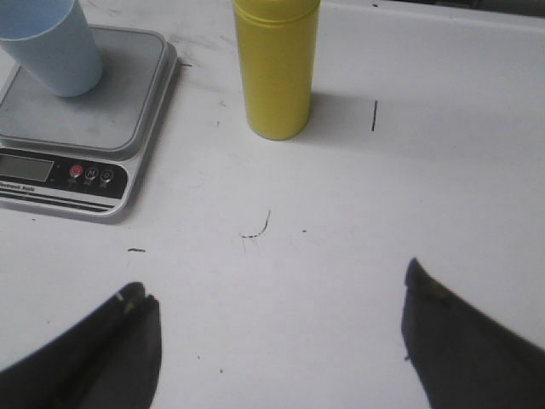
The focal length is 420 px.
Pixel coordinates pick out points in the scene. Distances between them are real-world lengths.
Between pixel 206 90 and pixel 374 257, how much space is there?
0.243m

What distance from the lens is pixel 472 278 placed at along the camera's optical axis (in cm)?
35.3

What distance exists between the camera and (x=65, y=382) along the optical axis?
0.228 feet

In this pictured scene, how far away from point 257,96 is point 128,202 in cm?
15.5

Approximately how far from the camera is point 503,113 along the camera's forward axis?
1.397 ft

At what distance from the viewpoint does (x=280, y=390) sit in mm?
320

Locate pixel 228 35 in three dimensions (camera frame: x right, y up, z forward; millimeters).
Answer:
(-47, 182, 481)

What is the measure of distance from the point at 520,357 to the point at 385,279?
29.1 cm

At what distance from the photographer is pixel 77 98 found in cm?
39.8

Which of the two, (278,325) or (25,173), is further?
(25,173)

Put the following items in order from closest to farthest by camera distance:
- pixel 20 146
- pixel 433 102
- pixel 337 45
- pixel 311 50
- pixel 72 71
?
pixel 311 50 < pixel 72 71 < pixel 20 146 < pixel 433 102 < pixel 337 45

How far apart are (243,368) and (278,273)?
8.0 centimetres

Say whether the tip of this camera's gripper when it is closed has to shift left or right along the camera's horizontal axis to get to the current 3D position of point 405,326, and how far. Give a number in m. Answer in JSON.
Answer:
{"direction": "right", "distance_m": 0.033}

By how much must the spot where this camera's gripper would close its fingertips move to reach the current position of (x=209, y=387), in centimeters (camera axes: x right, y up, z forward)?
(-5.0, -11.5, 20.7)

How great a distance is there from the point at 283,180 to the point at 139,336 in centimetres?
30.5

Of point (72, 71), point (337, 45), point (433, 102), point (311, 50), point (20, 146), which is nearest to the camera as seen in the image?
point (311, 50)

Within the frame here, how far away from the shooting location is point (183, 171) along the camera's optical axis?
1.329 feet

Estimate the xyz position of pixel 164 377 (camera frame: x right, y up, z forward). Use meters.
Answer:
(-0.081, -0.142, 0.327)

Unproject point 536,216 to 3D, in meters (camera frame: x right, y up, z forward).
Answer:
(0.236, -0.019, 0.376)

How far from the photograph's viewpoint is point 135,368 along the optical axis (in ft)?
0.326

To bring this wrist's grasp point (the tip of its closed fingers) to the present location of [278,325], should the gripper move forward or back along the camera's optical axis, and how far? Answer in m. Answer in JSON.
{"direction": "forward", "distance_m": 0.225}

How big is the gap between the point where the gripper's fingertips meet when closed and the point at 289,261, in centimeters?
25.0

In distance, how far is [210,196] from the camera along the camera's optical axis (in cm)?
39.3

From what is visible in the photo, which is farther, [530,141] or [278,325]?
[530,141]

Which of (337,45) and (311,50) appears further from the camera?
(337,45)

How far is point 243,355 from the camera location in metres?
0.332

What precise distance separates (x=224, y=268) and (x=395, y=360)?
0.155 meters
